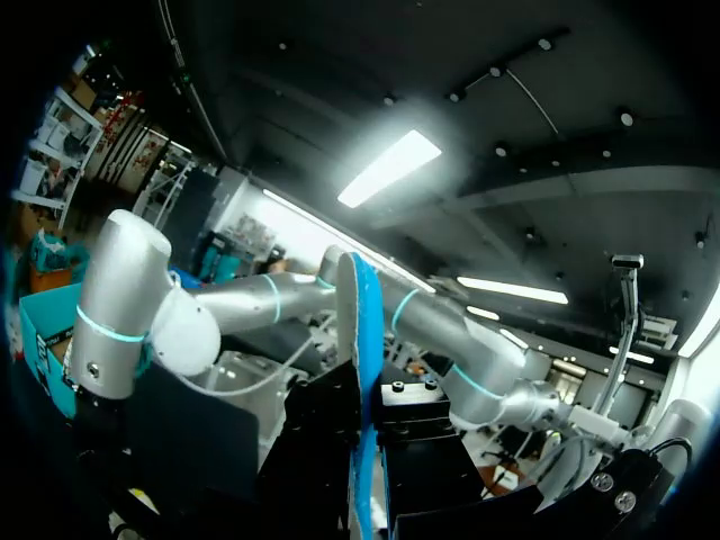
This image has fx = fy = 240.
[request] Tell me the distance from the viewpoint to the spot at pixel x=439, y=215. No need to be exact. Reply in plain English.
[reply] Looks like 328 cm.
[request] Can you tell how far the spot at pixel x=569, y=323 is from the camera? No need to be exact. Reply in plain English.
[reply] Depth: 382 cm.
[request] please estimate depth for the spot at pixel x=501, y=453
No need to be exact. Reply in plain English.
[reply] Approximately 227 cm.
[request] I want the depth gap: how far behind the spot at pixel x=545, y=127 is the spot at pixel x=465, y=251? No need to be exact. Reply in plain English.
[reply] Depth difference is 261 cm.
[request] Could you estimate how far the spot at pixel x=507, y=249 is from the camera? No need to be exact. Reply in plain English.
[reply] Maybe 316 cm.
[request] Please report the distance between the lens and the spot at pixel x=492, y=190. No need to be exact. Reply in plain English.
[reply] That's 218 cm.
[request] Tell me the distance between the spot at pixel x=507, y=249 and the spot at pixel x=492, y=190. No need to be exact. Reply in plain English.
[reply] approx 137 cm
